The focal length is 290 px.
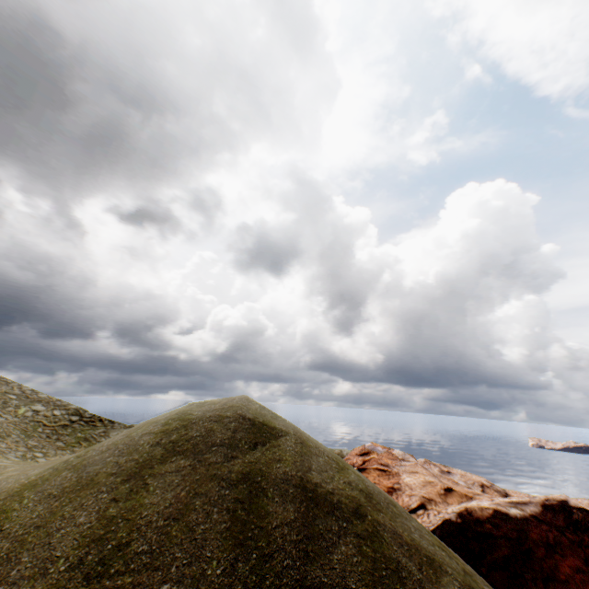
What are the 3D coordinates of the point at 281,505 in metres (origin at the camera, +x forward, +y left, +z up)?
(7.32, 0.33, -5.25)

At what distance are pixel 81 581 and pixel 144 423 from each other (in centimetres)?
624

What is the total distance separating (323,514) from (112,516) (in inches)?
195

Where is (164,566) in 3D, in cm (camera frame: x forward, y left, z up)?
(579, 256, -535)

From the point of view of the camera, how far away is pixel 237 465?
8312mm

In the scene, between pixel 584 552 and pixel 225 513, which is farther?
pixel 584 552

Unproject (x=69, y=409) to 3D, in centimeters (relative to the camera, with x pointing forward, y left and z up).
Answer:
(3081, 2354, -1199)

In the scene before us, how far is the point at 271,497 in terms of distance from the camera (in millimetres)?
7492

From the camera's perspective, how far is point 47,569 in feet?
18.7

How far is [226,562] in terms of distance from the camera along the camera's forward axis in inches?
235

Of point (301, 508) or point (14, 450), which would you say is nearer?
point (301, 508)

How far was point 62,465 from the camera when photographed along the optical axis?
8812 millimetres

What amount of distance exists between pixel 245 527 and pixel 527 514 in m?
16.8

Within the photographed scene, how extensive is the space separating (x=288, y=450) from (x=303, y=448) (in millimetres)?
634

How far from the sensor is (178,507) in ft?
22.9

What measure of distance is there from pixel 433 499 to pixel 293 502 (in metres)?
12.5

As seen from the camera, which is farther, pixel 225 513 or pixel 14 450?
pixel 14 450

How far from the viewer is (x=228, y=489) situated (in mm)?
7539

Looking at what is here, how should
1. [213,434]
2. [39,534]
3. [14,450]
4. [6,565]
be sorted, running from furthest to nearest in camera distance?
[14,450] > [213,434] > [39,534] > [6,565]

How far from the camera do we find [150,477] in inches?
309

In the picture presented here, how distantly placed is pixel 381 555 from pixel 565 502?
1680 centimetres

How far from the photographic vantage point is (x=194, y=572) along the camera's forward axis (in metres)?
5.71

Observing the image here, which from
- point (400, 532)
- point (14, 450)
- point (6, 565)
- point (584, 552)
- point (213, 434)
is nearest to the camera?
point (6, 565)
